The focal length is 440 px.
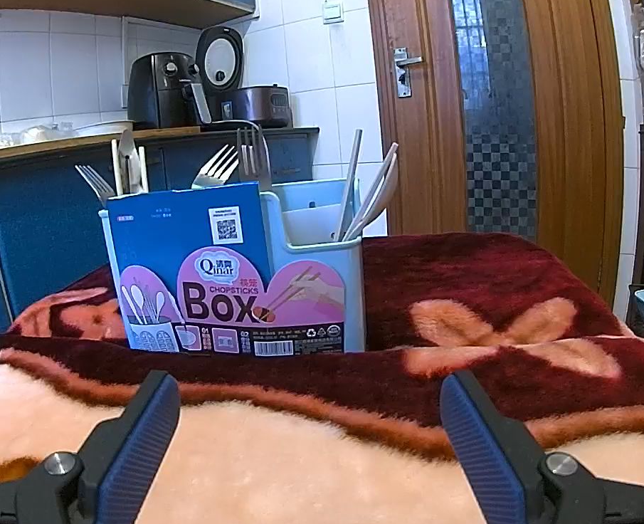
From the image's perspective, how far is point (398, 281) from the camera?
0.42 meters

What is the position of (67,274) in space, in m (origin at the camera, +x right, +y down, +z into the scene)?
(-0.510, 0.025, 0.772)

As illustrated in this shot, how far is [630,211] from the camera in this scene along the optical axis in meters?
1.20

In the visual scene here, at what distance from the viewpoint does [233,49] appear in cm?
159.8

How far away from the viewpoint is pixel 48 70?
3.617 feet

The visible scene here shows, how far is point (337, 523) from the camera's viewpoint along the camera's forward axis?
0.15 meters

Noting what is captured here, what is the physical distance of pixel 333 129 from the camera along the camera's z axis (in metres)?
1.61

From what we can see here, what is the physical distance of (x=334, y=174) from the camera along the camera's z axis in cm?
166.5

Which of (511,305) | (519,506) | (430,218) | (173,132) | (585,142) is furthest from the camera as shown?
(430,218)

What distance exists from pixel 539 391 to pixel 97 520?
22.3 cm

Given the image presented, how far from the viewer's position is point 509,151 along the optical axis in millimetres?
1347

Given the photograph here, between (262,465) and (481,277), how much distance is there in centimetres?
29.5

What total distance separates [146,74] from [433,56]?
0.95 metres

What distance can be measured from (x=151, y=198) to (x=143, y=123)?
112.4 centimetres

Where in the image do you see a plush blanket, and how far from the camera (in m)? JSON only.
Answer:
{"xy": [307, 480], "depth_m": 0.172}

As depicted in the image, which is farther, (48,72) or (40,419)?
(48,72)

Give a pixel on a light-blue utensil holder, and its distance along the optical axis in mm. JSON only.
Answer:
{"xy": [236, 267], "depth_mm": 273}

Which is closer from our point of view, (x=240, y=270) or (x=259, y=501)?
(x=259, y=501)

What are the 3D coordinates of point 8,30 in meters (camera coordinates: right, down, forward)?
(-0.955, -0.713, 0.939)
